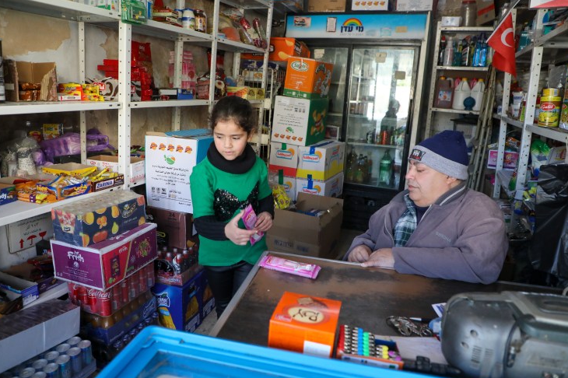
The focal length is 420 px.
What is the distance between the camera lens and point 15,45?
2217 mm

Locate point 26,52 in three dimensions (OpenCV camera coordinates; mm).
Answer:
(-1401, -744, 2284)

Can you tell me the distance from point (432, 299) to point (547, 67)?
2.84m

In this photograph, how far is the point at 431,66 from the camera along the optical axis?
5242 millimetres

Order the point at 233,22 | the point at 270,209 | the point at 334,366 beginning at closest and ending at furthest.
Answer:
the point at 334,366
the point at 270,209
the point at 233,22

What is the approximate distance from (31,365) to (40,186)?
84 centimetres

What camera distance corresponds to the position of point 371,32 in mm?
4829

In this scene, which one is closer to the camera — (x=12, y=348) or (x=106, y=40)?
(x=12, y=348)

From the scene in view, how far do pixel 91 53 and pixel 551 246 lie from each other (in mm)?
2746

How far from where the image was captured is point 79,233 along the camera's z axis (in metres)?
2.06

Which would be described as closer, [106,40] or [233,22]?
[106,40]

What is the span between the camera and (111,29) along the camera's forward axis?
2.85m

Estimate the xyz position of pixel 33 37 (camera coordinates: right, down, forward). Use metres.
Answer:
(-1.38, -0.83, 2.31)

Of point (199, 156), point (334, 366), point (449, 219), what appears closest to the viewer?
point (334, 366)

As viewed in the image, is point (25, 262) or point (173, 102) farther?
point (173, 102)

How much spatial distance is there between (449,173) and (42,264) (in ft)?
7.14

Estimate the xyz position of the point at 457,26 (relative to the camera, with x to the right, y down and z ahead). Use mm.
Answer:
(1927, -1806, 4737)

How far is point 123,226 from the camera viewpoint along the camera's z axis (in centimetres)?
233

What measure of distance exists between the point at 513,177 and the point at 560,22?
3.97ft

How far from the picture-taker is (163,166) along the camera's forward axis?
274 centimetres

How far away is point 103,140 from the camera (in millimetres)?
2812

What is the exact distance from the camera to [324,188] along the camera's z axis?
4.48 metres

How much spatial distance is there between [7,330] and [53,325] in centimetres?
21
